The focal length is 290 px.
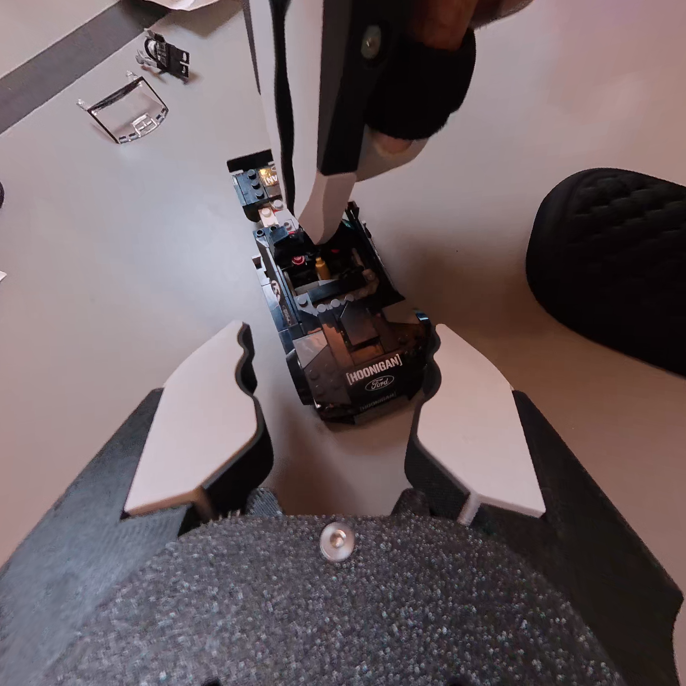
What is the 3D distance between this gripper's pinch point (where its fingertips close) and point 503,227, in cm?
14.6

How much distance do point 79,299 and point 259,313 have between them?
10.9 centimetres

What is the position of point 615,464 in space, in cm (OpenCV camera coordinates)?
(14.8, 6.6, 15.6)

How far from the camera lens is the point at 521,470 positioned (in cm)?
6.5

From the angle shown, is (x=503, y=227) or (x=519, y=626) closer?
(x=519, y=626)

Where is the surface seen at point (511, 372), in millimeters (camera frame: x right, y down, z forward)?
(100, 18, 170)

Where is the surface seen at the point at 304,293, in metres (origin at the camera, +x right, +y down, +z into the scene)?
(-0.021, -0.026, 0.155)

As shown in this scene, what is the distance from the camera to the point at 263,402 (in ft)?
0.529

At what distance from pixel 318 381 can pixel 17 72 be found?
0.355 meters

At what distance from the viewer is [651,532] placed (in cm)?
14.7

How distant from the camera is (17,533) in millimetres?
138

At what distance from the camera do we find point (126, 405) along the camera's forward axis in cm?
15.8

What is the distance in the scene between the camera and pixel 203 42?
24.9 centimetres

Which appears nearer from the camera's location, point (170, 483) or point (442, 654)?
point (442, 654)

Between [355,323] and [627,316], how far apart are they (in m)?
0.159

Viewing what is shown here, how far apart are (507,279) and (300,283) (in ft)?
0.442

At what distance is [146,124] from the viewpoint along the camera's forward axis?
0.711 ft

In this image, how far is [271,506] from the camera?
0.057 m

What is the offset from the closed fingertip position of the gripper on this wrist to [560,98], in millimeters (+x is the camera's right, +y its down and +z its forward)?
(184, -196, 99)

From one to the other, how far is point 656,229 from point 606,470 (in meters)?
0.151

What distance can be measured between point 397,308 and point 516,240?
0.385ft

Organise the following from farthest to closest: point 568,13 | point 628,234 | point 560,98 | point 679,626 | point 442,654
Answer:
point 568,13
point 560,98
point 628,234
point 679,626
point 442,654

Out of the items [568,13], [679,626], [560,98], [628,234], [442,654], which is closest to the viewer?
[442,654]

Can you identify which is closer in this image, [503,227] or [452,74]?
[452,74]

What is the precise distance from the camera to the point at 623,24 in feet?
0.905

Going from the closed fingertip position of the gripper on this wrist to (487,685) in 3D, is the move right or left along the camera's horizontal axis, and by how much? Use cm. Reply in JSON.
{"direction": "right", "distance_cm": 1.9}

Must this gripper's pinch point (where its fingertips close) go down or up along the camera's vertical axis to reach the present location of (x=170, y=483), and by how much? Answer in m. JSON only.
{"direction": "down", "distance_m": 0.039}
